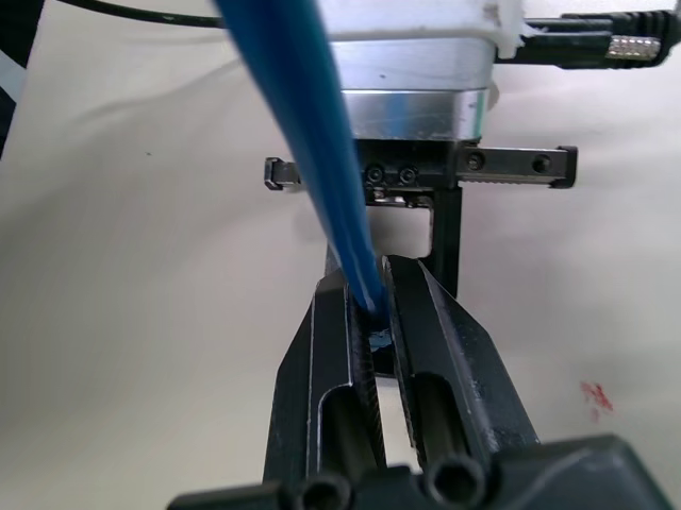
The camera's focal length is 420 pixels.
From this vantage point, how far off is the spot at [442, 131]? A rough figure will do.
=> 4 inches
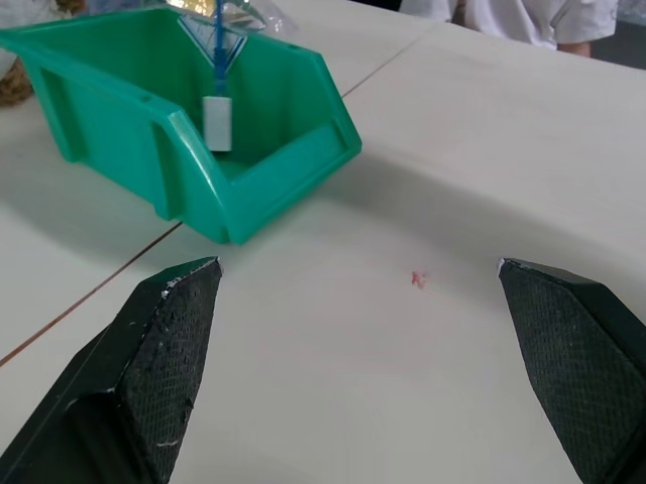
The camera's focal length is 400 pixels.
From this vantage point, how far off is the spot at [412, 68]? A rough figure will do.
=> 18 inches
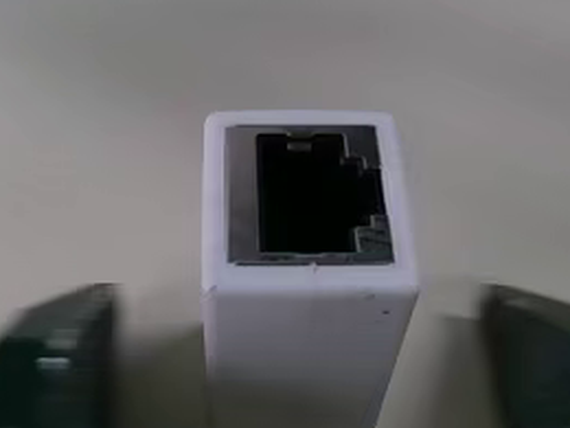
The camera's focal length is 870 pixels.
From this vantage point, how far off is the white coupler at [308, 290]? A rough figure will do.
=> 3 inches
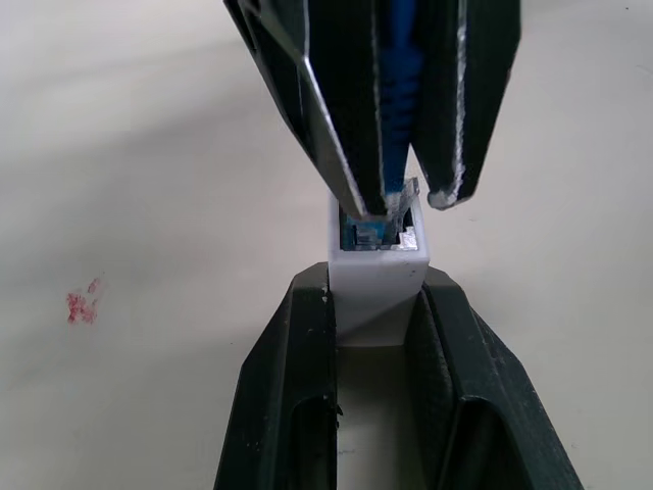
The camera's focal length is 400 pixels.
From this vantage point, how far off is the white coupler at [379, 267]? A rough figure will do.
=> 3 inches
